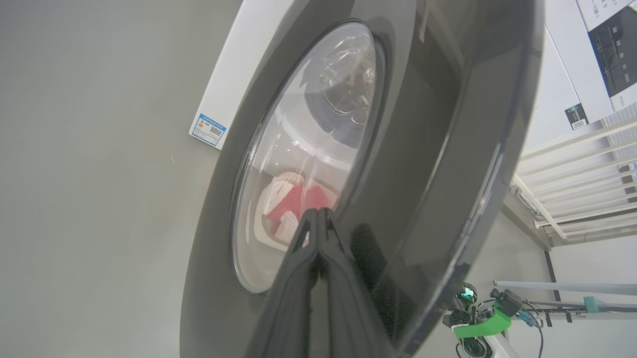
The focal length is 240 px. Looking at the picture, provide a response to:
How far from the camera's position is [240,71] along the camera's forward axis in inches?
19.20

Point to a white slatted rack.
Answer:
(572, 174)
